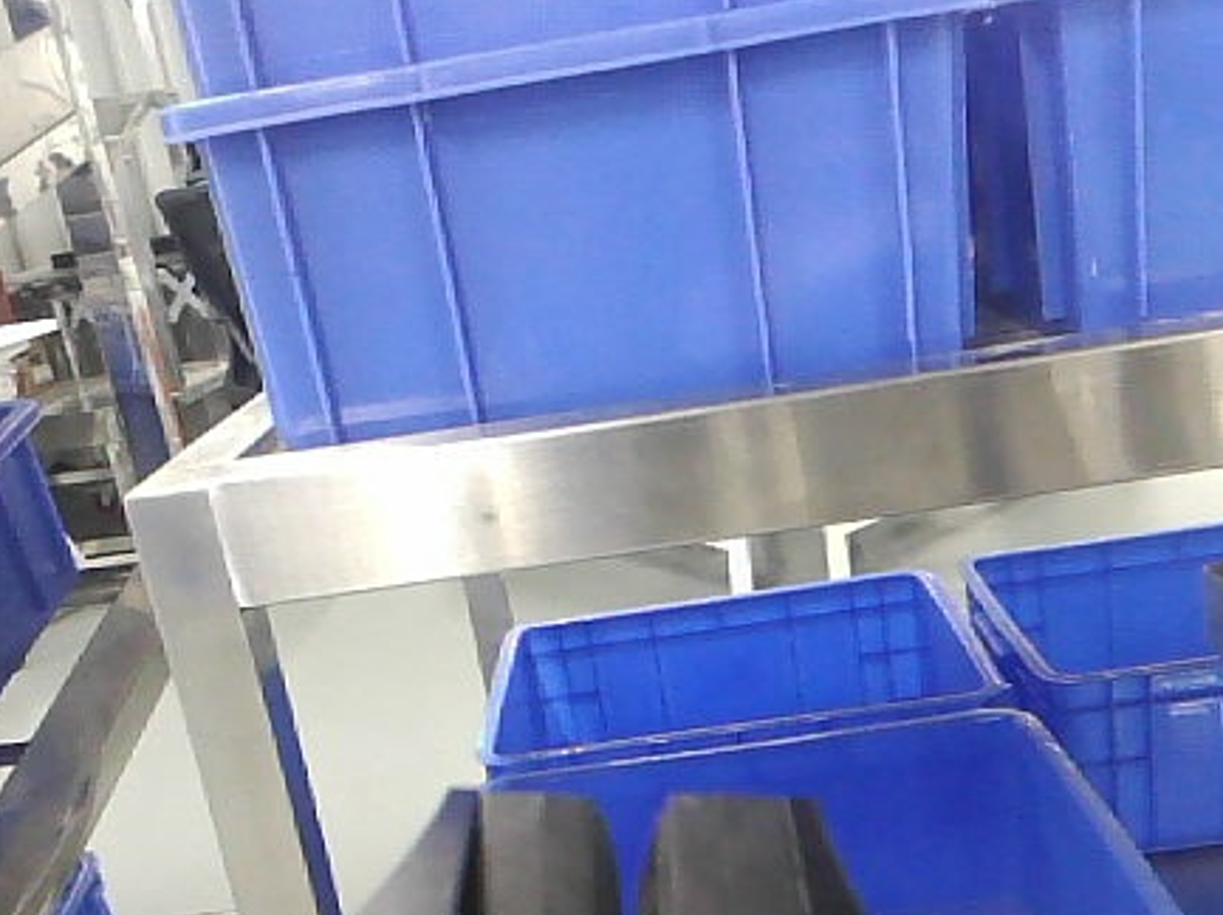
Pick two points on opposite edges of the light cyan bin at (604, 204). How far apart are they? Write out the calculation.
True span ≈ 32.2 cm
Edge pixels: (218, 204), (967, 204)
Span in the image = 967 − 218 = 749 px
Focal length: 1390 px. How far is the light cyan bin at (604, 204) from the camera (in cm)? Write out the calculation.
Distance = focal length × true span / span in the image = 1390 × 32.2 / 749 = 59.8 cm
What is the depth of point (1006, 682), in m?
1.136
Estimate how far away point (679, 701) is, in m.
1.370
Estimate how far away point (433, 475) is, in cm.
58.2
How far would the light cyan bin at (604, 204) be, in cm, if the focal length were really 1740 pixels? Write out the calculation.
Distance = focal length × true span / span in the image = 1740 × 32.2 / 749 = 74.8 cm
